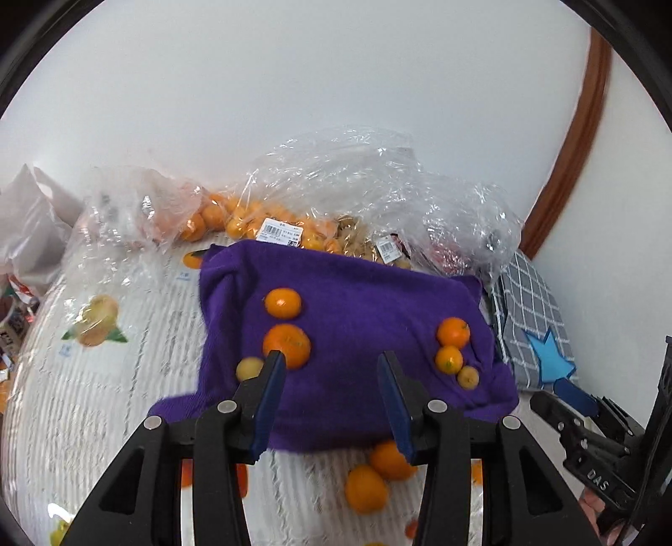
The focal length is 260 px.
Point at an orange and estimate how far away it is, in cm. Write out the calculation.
Pixel: (290, 340)
Endpoints: (266, 334), (309, 356)
Apparent size = √((309 - 266)² + (356 - 334)²) = 48 px
Physical size ≈ 4.2 cm
Distance = focal length · physical size / apparent size = 260 · 4.2 / 48 = 22.8 cm
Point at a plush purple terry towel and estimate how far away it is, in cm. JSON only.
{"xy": [362, 310], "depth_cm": 31.0}
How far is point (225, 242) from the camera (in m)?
0.338
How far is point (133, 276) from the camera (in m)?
0.239
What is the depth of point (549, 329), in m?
0.371
